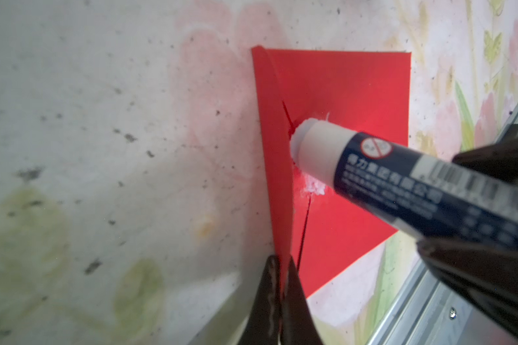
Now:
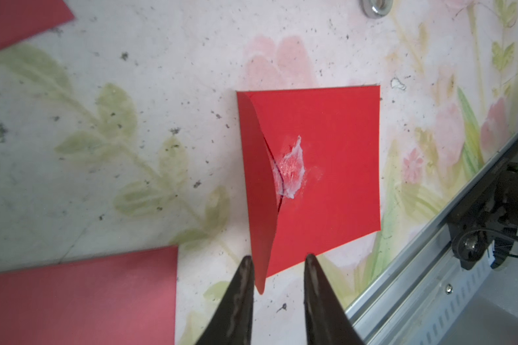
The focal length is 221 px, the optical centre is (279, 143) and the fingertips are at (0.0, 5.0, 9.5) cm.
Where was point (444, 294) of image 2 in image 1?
[448, 320]
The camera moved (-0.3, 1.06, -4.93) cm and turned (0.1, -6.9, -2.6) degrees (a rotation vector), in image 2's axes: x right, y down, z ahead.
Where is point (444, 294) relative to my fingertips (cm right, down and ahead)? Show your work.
Match in image 1: (448, 320)
Lens distortion: small
Without the rotation = (448, 320) rotated by (-0.1, 6.9, 2.6) degrees = (485, 349)
Shift in y = 349 - 294 = 55 px
Pixels from centre = 349 - 143 = 206 px
Depth = (focal length * move down - pixels from centre * move ahead) / shift = (221 * 1.06 - 206 * (-4.93)) / 55 = (234.26 - (-1015.58)) / 55 = 1249.84 / 55 = 22.7 cm
Right of the camera ≈ 17.0 cm
Down from the camera ≈ 14.6 cm
From the fingertips = (right, down, depth) - fingertips = (17.0, 14.6, 22.7) - (0.0, 5.0, 9.5) = (17.0, 9.6, 13.2) cm
Between the fingers? no
